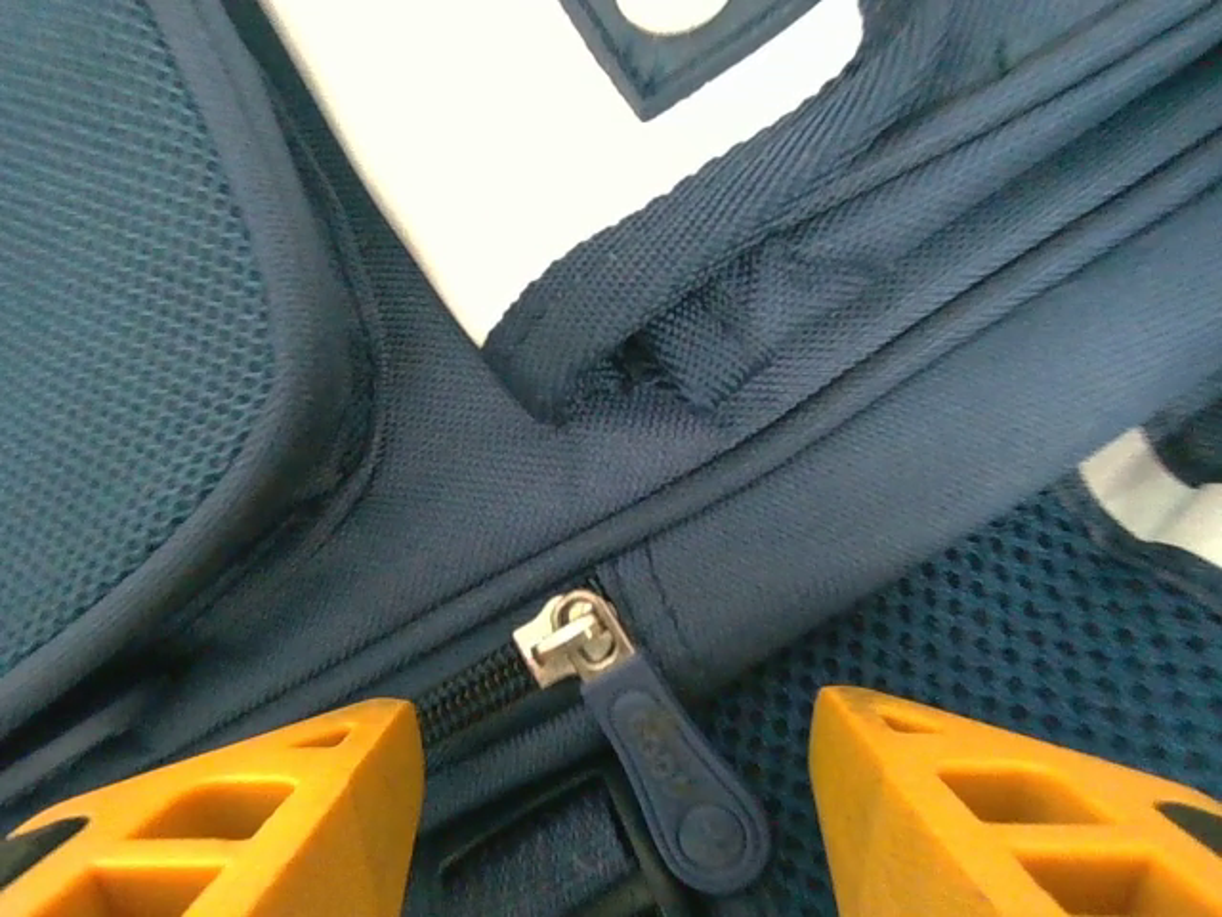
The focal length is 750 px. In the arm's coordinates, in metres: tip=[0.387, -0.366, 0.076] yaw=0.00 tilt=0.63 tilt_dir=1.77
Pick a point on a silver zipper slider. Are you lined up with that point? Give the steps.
Silver zipper slider: at (575, 637)
Where the gripper would land, going straight down: (609, 725)
Offset right in the picture ≈ -0.004 m
Offset up in the picture ≈ 0.011 m
Picture right, in the arm's axes = (cos(yaw), sin(yaw)) = (cos(0.00), sin(0.00)) = (1.000, 0.000)
Picture up, in the arm's axes = (-sin(yaw), cos(yaw)) = (0.000, 1.000)
Move = offset right × picture right + offset up × picture up = -0.004 × (1.000, 0.000) + 0.011 × (0.000, 1.000) = (-0.004, 0.011) m
Target = tip + move = (0.387, -0.366) + (-0.004, 0.011) = (0.383, -0.355) m
Distance to move = √((-0.004)² + 0.011²) = 0.012 m
Lined up (within 0.02 m)? 0.012 < 0.02, so yes
